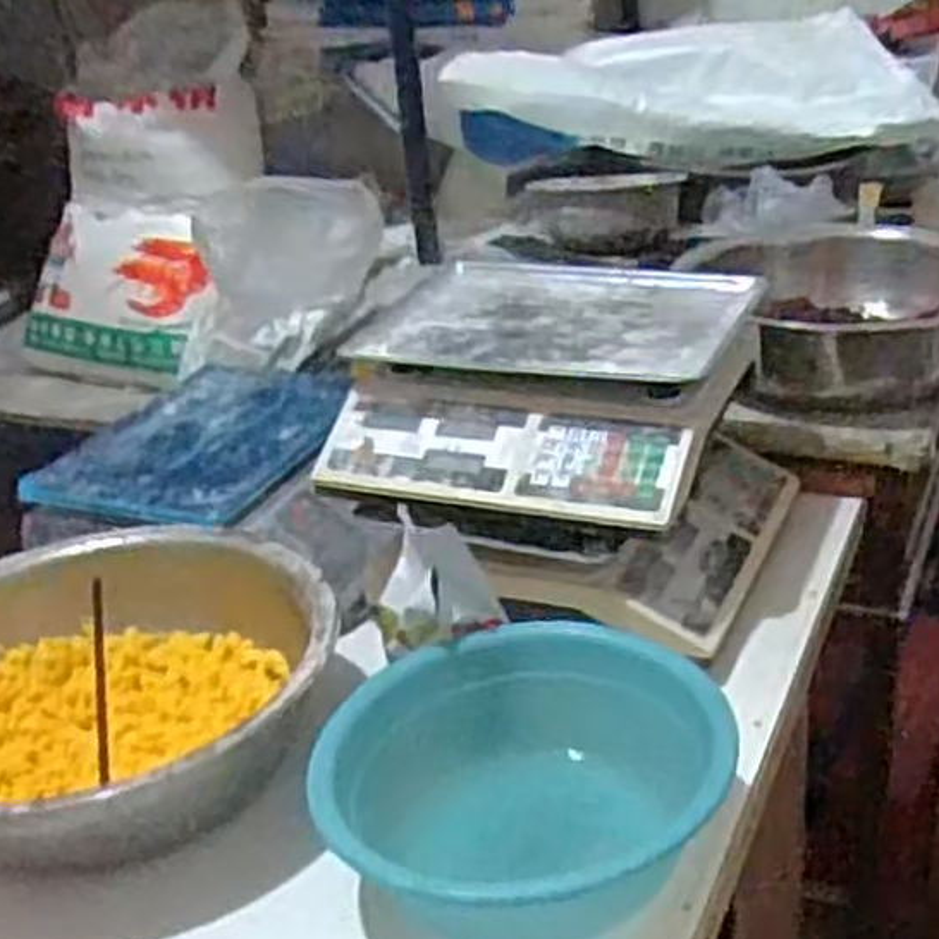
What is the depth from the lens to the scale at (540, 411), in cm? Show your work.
Opposite edges: (338, 350), (729, 400)
Real size across the view ~ 35.9 cm
Size in the image = sqrt((729 - 338)**2 + (400 - 350)**2) = 394 px
Focal length ~ 1240 px
Depth = focal length * real size / size in the image = 1240 * 35.9 / 394 = 113.0 cm
